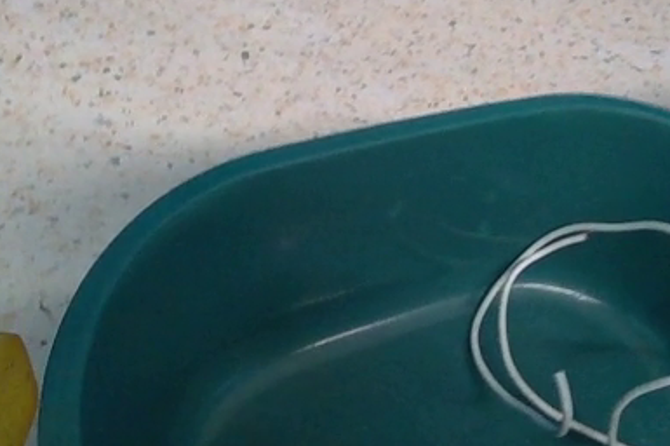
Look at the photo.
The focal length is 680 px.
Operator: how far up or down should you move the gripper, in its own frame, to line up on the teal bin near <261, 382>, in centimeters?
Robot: 5.6 down
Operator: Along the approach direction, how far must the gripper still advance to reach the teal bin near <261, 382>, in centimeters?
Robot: 4.9
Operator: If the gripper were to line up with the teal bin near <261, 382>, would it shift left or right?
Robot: left
